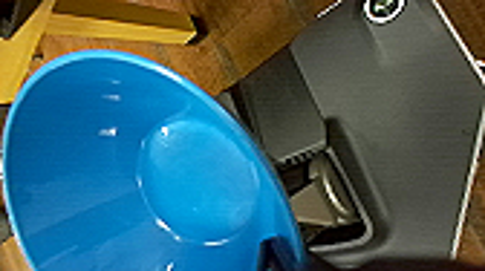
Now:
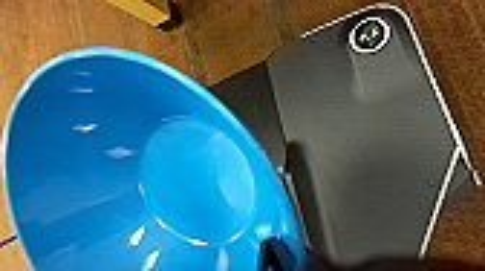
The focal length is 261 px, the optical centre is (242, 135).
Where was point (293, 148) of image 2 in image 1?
[331, 123]
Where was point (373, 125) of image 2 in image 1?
[403, 88]
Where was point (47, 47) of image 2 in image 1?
hidden
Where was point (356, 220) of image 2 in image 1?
[400, 176]
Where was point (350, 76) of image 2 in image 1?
[372, 45]
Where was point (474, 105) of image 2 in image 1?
out of view
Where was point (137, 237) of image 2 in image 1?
hidden
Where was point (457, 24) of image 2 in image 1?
out of view
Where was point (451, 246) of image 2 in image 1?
out of view
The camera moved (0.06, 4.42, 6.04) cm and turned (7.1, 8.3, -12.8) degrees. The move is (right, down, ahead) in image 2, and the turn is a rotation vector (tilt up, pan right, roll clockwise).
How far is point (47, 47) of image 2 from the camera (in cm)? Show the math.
Match in image 1: hidden, so can't triangulate
Estimated depth: about 144.7 cm
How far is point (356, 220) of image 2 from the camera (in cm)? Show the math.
Match in image 1: (400, 176)
Lens distortion: small
Corrected for the turn = (400, 176) rotated by (-7.1, -8.3, 12.8) degrees = (341, 235)
Parallax in x = 341 - 356 = -15 px
Pixels from centre = 341 - 242 = 99 px
Depth = (focal length * move right - pixels from centre * move ahead) / parallax = (261 * 0.06 - 99 * 6.04) / (-15) = (15.66 - 597.96) / (-15) = -582.3 / (-15) = 38.8 cm
